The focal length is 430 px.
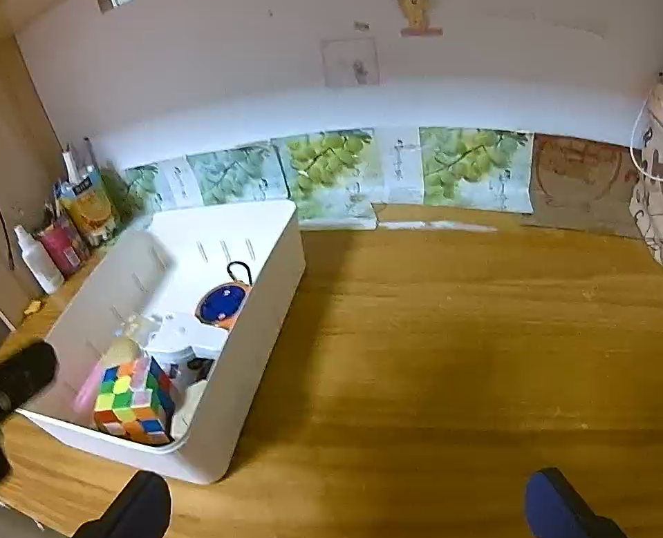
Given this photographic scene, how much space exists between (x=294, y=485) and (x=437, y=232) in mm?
370

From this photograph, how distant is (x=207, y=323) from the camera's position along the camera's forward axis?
440mm

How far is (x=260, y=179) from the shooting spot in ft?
2.25

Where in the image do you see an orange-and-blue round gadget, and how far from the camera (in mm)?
(222, 300), 463 mm

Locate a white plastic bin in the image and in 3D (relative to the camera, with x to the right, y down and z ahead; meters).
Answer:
(267, 317), at (-0.064, 0.048, 0.423)

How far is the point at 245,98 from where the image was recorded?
23.38 inches

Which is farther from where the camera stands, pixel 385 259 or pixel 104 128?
pixel 104 128

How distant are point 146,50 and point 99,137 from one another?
0.662 feet

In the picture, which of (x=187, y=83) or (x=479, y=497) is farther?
(x=187, y=83)

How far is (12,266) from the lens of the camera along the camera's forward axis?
584 mm

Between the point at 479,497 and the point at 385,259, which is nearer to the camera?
the point at 479,497

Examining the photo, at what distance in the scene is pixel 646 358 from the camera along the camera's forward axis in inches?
13.69

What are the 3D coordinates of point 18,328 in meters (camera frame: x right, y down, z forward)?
(-0.553, 0.075, 0.597)

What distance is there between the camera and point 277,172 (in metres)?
0.67

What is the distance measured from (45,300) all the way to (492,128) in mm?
774

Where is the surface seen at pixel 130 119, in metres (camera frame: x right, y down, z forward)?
(-0.342, -0.270, 0.645)

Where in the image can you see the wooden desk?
(481,360)

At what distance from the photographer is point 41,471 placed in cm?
36.9

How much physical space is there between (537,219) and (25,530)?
3.960 ft

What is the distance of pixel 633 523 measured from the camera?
0.23 meters

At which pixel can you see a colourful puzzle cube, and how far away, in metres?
(135, 397), 0.320 metres
